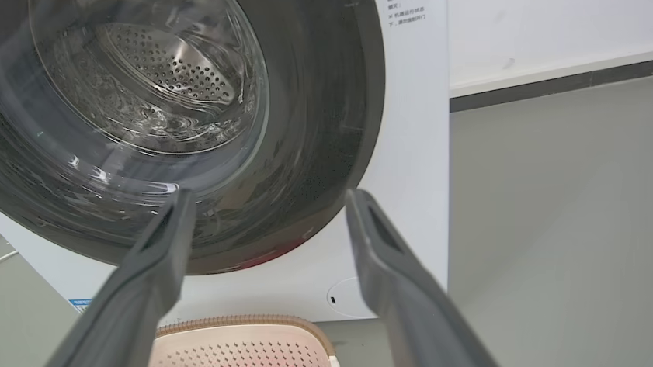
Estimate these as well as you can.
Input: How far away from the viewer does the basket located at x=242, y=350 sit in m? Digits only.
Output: 0.552
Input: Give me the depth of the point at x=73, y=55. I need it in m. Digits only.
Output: 0.370
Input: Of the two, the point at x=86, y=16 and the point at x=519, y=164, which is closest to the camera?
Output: point at x=86, y=16
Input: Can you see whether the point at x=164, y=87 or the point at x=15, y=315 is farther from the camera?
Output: point at x=15, y=315
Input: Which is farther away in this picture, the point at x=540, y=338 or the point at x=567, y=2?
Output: point at x=567, y=2
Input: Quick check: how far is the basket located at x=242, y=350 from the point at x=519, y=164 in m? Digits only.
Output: 0.682
